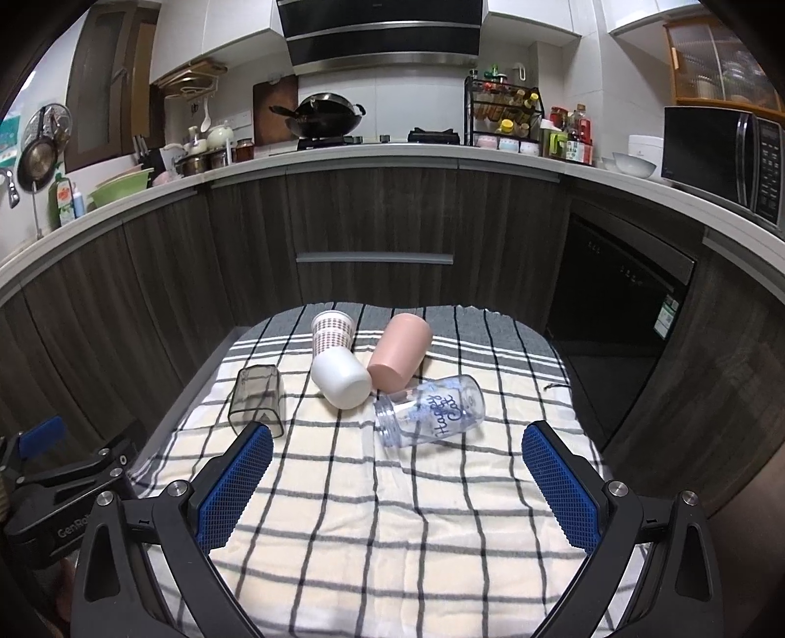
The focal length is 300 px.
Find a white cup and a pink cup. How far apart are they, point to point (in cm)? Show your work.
White cup: at (339, 375), depth ≈ 37.7 cm
Pink cup: at (399, 353), depth ≈ 41.2 cm
Offset in the image plane ≈ 8.1 cm
Depth offset = 41.2 - 37.7 = 3.5 cm
Straight-line distance = sqrt(offset in the image plane^2 + depth offset^2) = sqrt(8.1^2 + 3.5^2) = 8.8 cm
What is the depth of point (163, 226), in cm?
76.5
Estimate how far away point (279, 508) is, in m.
0.272
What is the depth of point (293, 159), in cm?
86.2
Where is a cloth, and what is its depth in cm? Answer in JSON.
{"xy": [355, 537], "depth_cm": 24.9}
